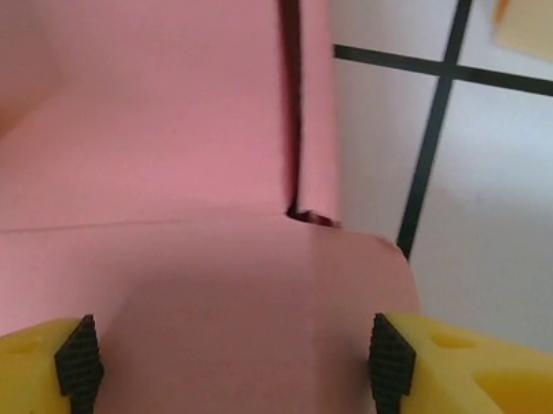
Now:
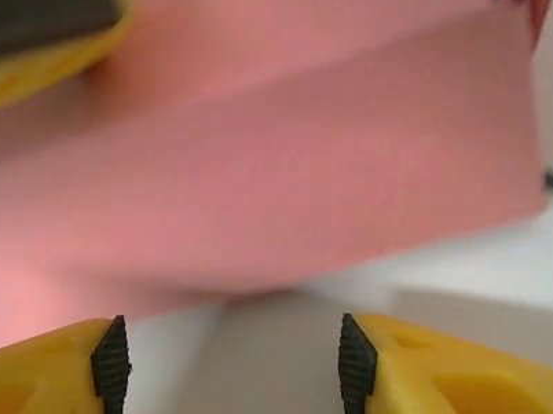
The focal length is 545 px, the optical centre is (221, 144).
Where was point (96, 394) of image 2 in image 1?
on the gripper
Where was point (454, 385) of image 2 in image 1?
on the gripper
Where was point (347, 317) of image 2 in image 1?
on the gripper
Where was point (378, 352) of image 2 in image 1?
on the gripper
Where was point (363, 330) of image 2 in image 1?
on the gripper
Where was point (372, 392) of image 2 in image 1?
on the gripper
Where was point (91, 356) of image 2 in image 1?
on the gripper
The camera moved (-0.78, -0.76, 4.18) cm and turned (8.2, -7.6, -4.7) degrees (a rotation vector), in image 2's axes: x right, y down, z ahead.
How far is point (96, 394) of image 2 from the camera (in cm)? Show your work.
Same point in image 1: it moves with the camera, so can't triangulate
Depth ≈ 8.2 cm
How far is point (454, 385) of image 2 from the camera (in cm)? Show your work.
Same point in image 1: it moves with the camera, so can't triangulate
Depth ≈ 6.9 cm
